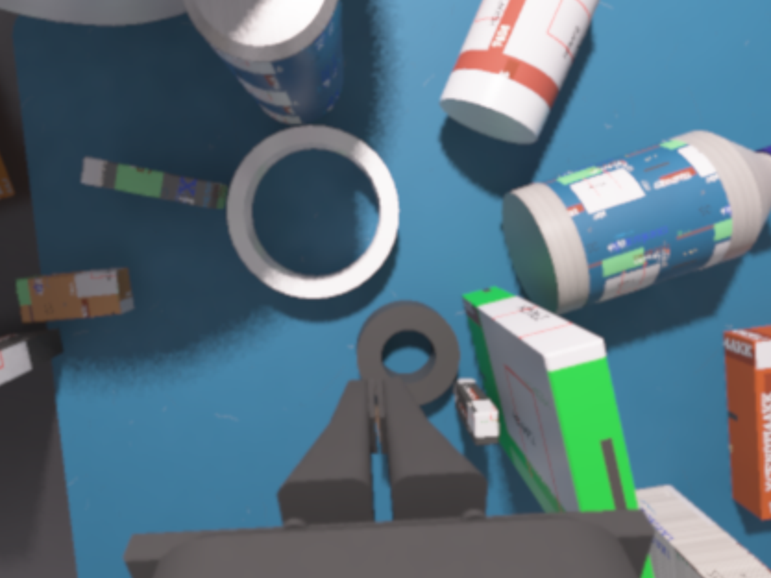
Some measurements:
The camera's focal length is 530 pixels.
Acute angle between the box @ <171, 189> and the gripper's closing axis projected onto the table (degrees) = 15
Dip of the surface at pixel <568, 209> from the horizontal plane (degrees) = 36
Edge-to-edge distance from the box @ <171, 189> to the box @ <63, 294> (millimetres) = 46
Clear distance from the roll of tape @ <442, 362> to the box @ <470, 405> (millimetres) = 7
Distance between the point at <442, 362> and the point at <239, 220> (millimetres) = 141
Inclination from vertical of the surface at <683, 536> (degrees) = 0
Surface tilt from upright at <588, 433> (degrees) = 90
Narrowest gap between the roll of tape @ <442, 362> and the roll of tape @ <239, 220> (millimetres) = 22
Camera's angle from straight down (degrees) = 9
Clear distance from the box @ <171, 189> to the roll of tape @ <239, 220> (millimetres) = 7
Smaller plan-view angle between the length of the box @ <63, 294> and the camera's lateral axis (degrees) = 5
